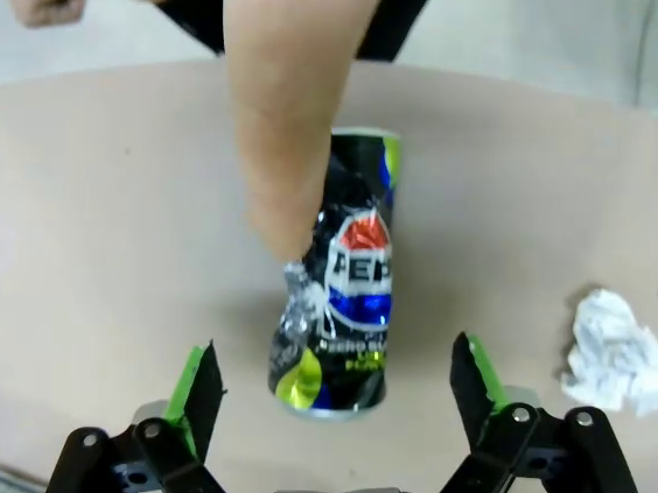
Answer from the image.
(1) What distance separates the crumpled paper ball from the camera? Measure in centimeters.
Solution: approx. 16.0 cm
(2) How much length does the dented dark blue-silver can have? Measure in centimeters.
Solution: approx. 10.3 cm
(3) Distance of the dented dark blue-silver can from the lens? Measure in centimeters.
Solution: approx. 15.3 cm
